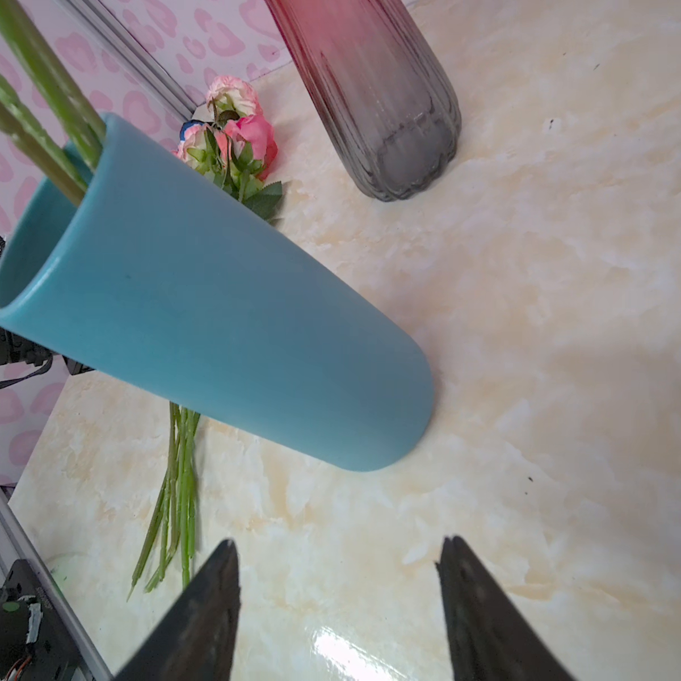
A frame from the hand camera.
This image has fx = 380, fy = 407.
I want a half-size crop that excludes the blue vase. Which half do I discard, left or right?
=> left
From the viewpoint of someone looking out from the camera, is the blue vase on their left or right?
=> left
